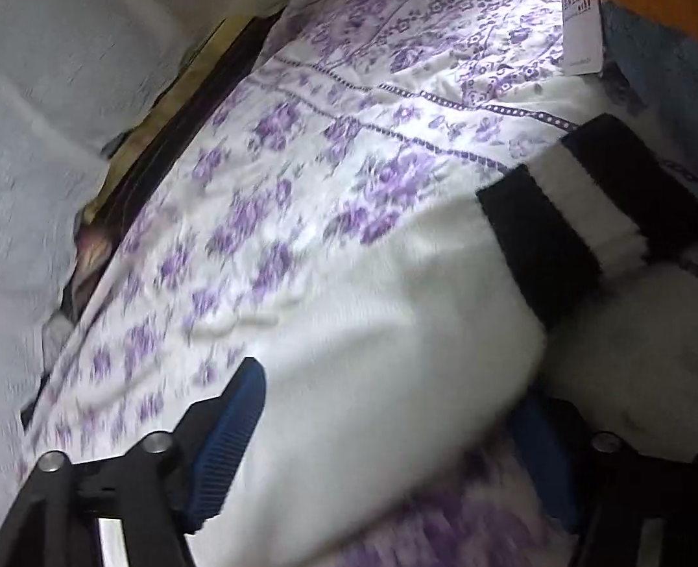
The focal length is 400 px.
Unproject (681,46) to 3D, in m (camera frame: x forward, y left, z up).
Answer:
(0.067, -0.093, 0.066)

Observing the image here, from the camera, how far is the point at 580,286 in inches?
3.86

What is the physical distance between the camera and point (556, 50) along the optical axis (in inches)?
6.30

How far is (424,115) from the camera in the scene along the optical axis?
0.211 meters

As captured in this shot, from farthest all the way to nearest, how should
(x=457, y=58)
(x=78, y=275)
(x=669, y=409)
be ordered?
(x=78, y=275) > (x=457, y=58) > (x=669, y=409)

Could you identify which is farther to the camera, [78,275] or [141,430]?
[78,275]

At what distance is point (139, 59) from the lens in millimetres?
484

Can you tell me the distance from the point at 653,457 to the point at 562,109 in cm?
13.9

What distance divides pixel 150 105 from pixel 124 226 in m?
0.195

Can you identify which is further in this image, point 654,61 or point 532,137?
point 532,137

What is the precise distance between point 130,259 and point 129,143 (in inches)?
10.60

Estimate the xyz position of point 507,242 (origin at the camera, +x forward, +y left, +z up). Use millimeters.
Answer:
(118, -49, 12)

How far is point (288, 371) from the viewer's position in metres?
0.177

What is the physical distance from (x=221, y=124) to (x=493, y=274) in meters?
0.323

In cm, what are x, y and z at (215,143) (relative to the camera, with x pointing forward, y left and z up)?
(34.8, 12.9, 13.1)

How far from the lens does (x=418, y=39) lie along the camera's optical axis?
0.255 meters

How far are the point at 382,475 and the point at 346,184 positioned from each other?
0.162 metres

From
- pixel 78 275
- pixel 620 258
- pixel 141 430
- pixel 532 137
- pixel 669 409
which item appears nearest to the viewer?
pixel 669 409

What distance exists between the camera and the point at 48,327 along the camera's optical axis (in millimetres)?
565

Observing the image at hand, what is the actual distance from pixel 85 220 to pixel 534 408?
674mm

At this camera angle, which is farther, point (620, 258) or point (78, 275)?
point (78, 275)

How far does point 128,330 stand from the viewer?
1.172 ft

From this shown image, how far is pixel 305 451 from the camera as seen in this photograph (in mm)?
145
